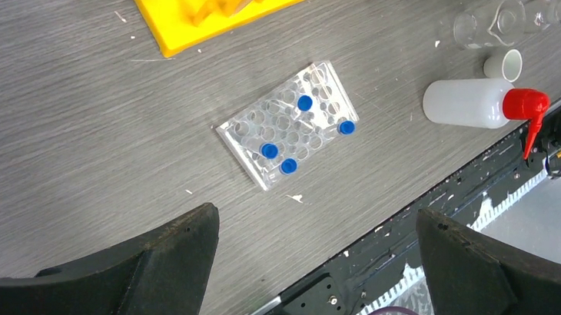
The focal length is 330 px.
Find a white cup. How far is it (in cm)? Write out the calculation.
Location: (504, 65)
Edges: (484, 65), (522, 65)
Span in the image = 522 - 484 = 38 px
Physical span ≈ 5.2 cm
Depth = focal length * physical span / span in the image = 330 * 5.2 / 38 = 45.2 cm
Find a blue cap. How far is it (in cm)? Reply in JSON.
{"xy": [289, 165], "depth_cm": 29.3}
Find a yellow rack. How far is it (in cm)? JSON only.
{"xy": [191, 11], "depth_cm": 29.2}
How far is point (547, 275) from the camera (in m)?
0.069
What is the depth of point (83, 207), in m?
0.295
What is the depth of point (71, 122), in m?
0.279
